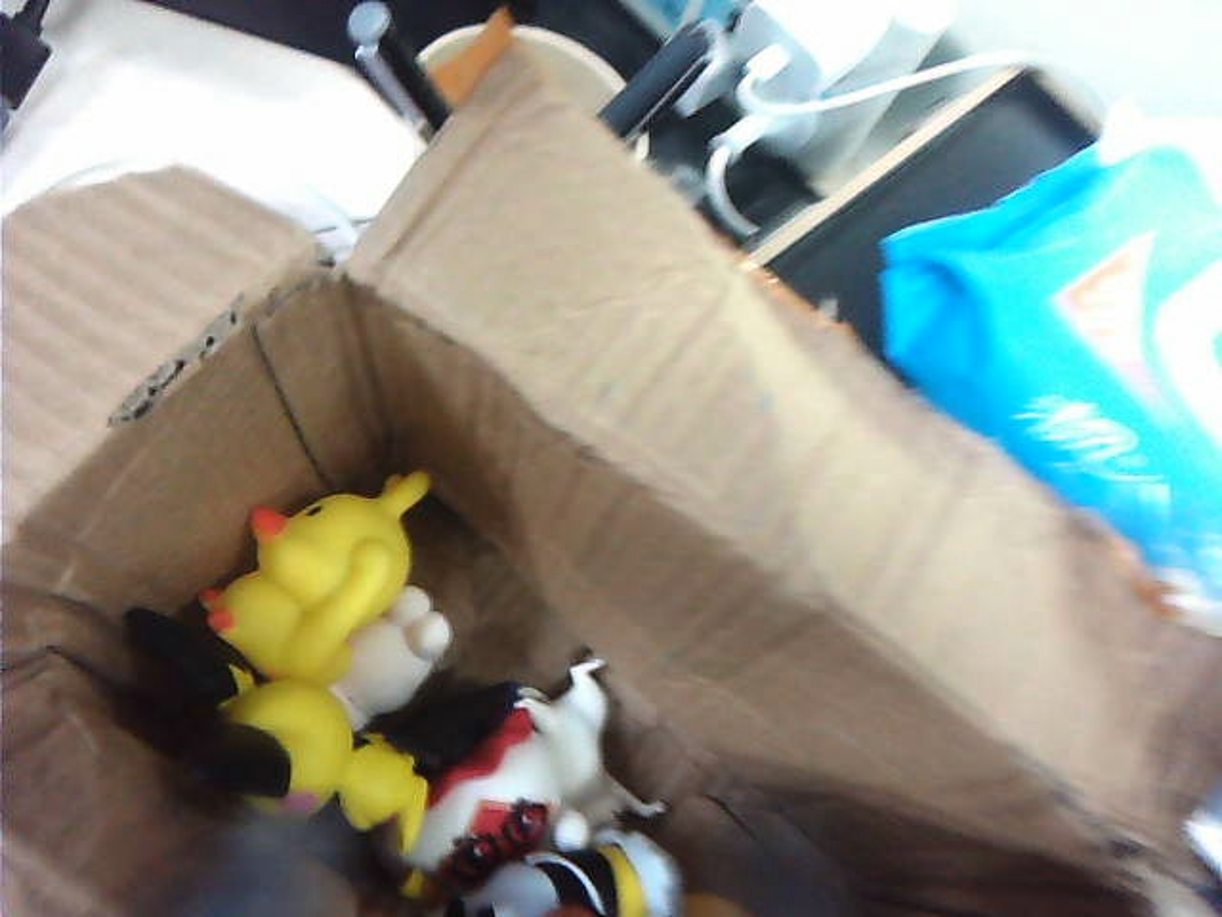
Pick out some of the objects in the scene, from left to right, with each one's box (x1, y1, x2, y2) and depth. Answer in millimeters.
cardboard box: [4, 53, 1222, 917]; 164 mm
yellow toy figure: [195, 680, 428, 842]; 187 mm
yellow toy figure: [200, 472, 430, 686]; 215 mm
white toy figure: [330, 586, 453, 730]; 236 mm
black pen: [348, 2, 451, 139]; 219 mm
white toy figure: [395, 659, 664, 894]; 233 mm
pen cup: [420, 25, 649, 160]; 283 mm
white toy figure: [445, 831, 682, 917]; 215 mm
white cable: [705, 145, 758, 237]; 380 mm
white cable: [737, 50, 1037, 117]; 343 mm
blue plastic bag: [882, 145, 1222, 632]; 197 mm

